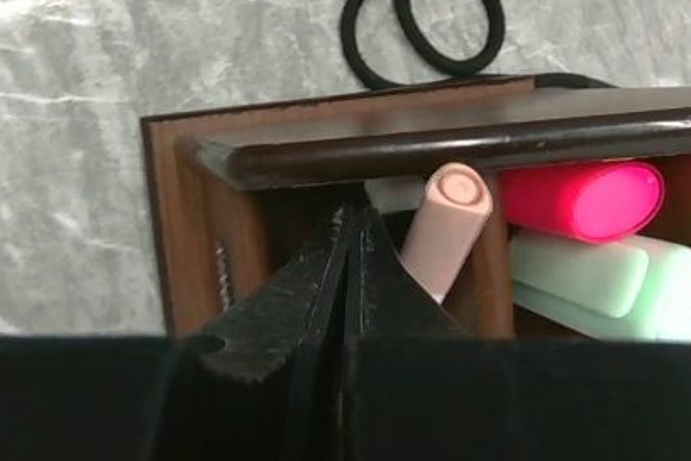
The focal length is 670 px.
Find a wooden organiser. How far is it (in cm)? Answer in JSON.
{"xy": [249, 177], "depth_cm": 13.5}
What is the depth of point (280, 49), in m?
0.229
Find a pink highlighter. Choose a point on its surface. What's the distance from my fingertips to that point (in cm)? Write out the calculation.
Where the fingertips would meet: pixel (353, 221), depth ≈ 14.9 cm
Pink highlighter: pixel (595, 202), depth ≈ 13.6 cm
Forward = object depth − fingertip depth = 13.6 − 14.9 = -1.3 cm
Right of the fingertips ≈ 5.0 cm
Down from the fingertips ≈ -0.5 cm
Total distance = √(forward² + right² + down²) = √((-1.3)² + 5.0² + (-0.5)²) = 5.2 cm
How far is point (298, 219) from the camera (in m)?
0.158
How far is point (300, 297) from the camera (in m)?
0.092
